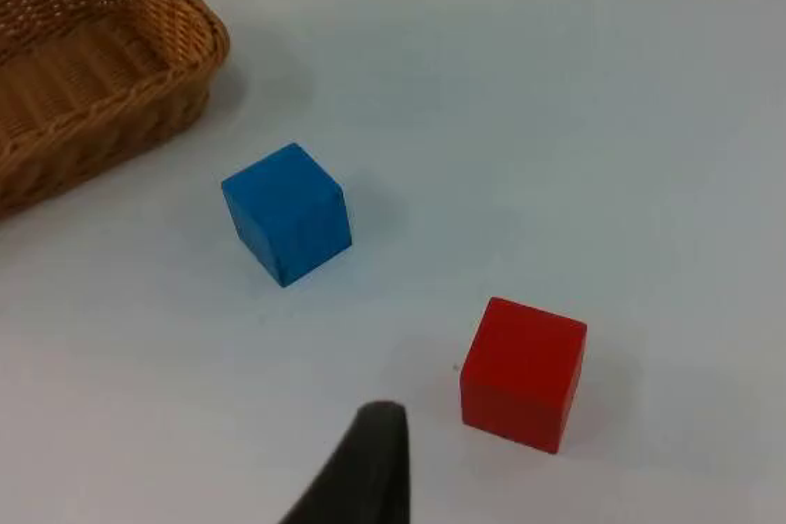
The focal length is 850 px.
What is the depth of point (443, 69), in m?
0.603
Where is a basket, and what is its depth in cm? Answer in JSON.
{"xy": [112, 51], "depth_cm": 60.6}
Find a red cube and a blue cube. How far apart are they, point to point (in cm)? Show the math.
Red cube: pixel (520, 374), depth ≈ 38.8 cm
Blue cube: pixel (286, 205), depth ≈ 46.0 cm
Difference in the image plane ≈ 14.4 cm
Depth difference = 46.0 - 38.8 = 7.2 cm
Distance = √(difference in the image plane² + depth difference²) = √(14.4² + 7.2²) = 16.1 cm
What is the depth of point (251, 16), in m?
0.649
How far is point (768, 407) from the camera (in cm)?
42.9
